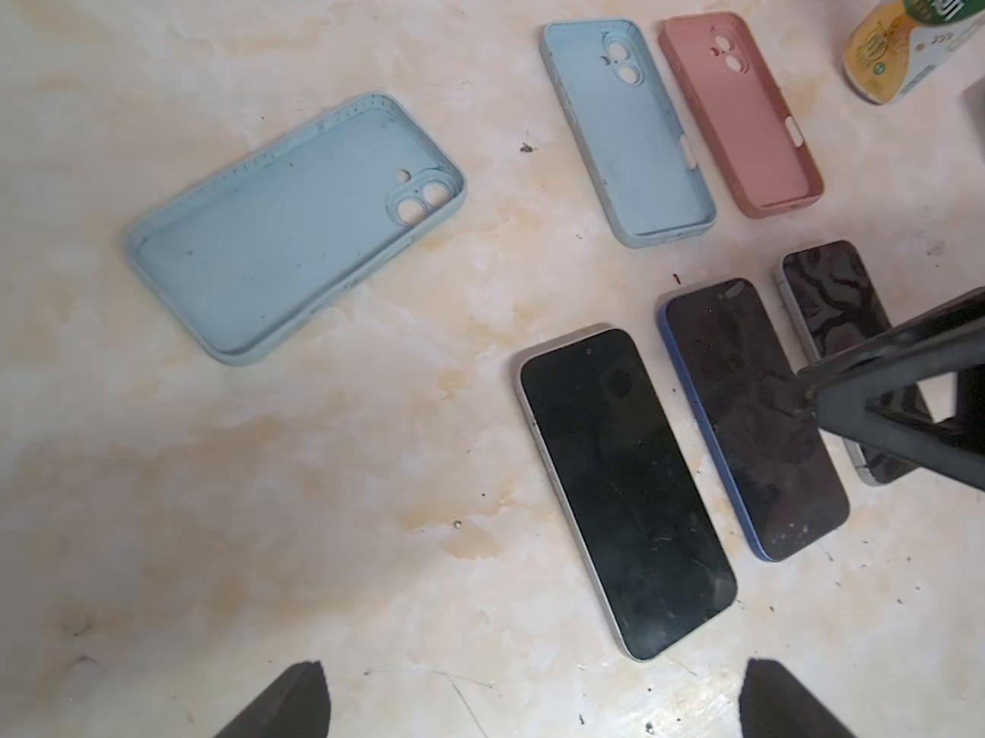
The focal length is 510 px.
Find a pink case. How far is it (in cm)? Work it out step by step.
Location: (738, 106)
Endpoints: (695, 15), (789, 210)
Size in the image = √((789 − 695)² + (210 − 15)²) = 216 px
Physical size ≈ 15.4 cm
Depth = focal length × physical size / size in the image = 510 × 15.4 / 216 = 36.4 cm
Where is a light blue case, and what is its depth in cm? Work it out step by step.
Location: (622, 115)
Endpoints: (583, 20), (672, 239)
Size in the image = √((672 − 583)² + (239 − 20)²) = 236 px
Physical size ≈ 15.3 cm
Depth = focal length × physical size / size in the image = 510 × 15.3 / 236 = 33.1 cm
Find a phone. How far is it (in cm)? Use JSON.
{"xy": [657, 562], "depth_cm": 25.1}
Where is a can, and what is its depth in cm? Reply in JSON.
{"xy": [936, 8], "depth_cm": 35.1}
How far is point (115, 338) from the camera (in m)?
0.212
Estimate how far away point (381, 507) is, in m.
0.226
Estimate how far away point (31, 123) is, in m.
0.224
